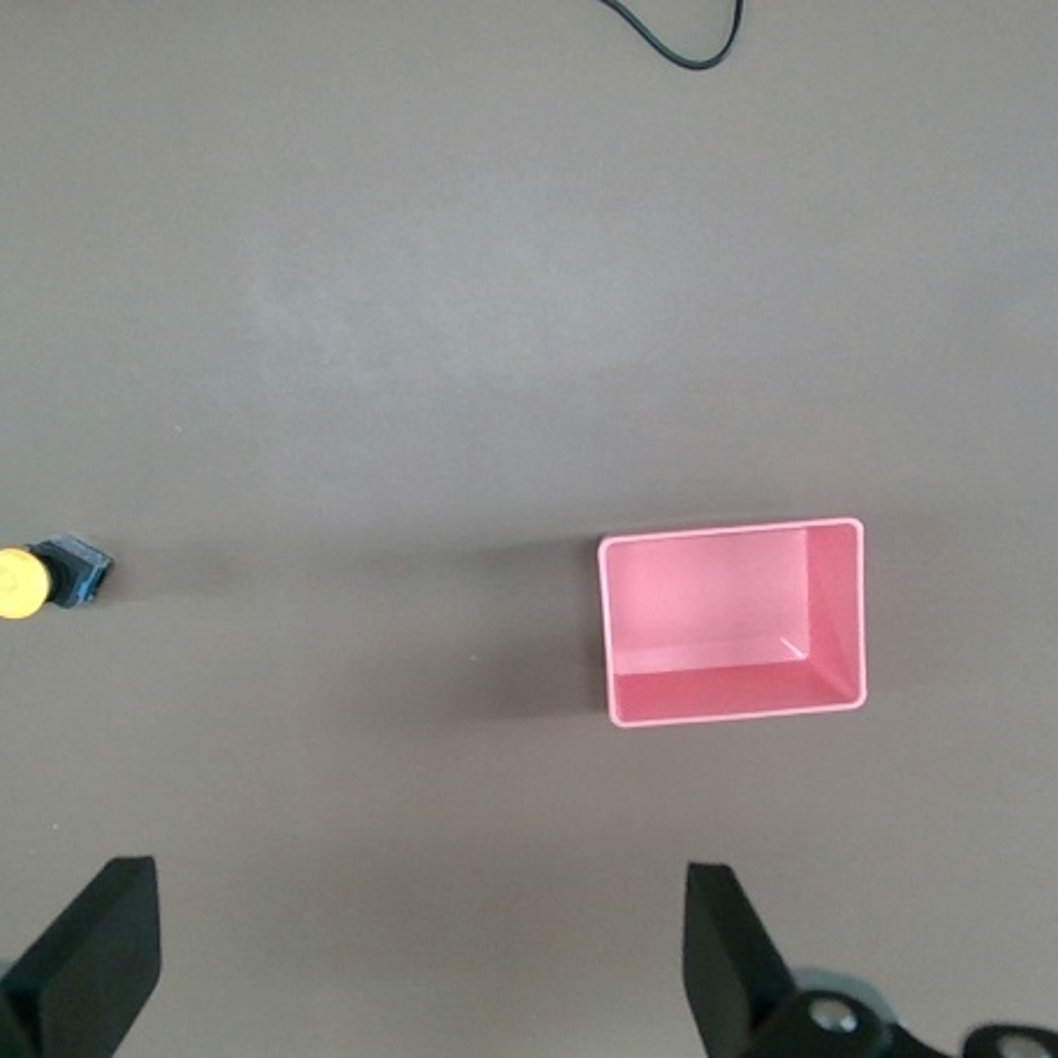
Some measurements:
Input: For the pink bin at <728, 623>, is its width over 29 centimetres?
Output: No
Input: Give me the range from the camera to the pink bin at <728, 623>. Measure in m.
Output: About 0.566 metres
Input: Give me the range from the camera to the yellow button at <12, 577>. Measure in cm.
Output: About 48.7 centimetres
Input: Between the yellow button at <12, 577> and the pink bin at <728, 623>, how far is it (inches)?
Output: About 16.5 inches
